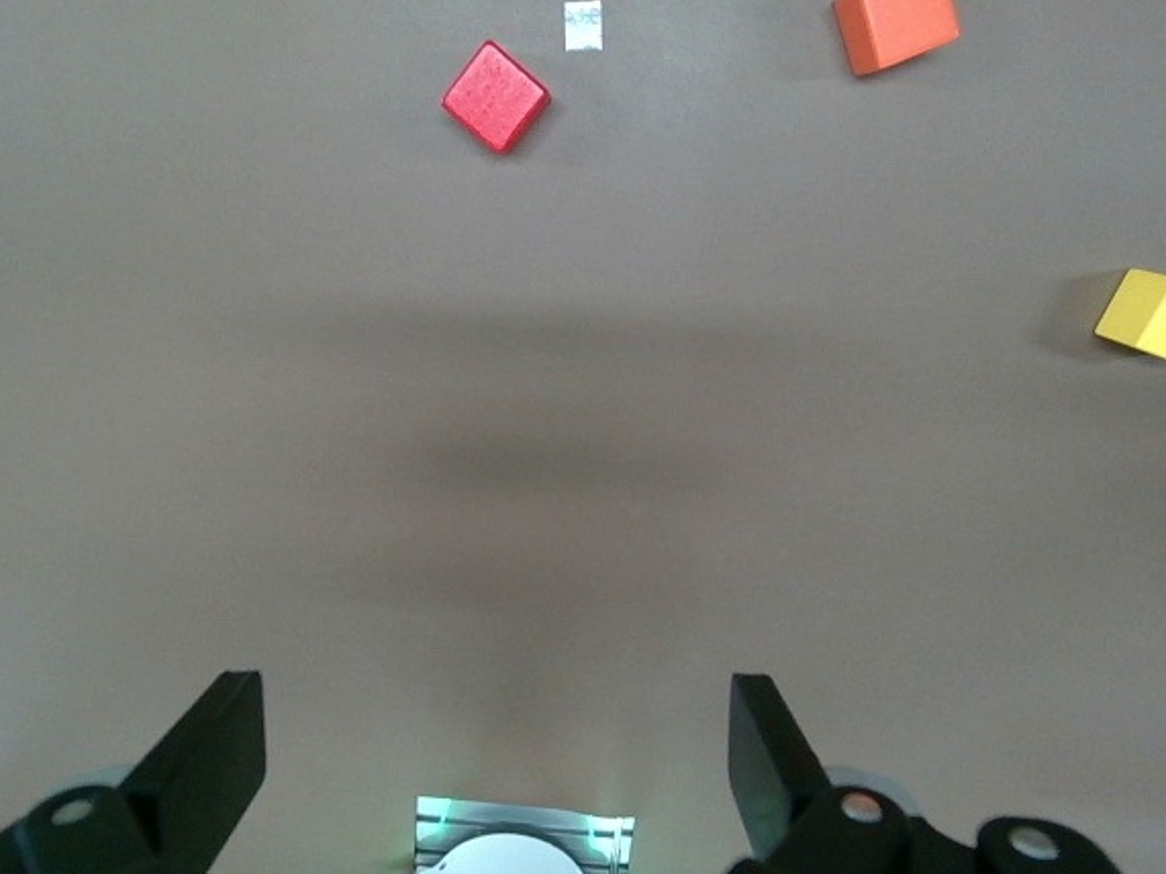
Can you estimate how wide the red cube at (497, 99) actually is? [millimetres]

53 mm

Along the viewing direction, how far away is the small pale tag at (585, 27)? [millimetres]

512 mm

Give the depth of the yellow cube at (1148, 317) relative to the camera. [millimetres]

513 mm

